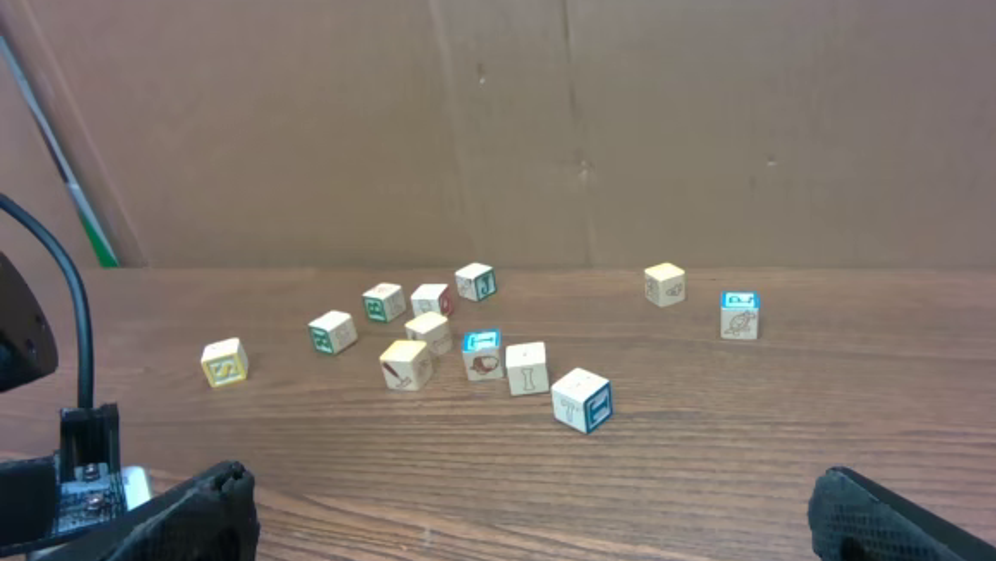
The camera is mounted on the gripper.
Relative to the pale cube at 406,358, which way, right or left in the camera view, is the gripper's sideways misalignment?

Right.

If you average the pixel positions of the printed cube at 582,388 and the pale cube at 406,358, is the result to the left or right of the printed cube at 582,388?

Left.

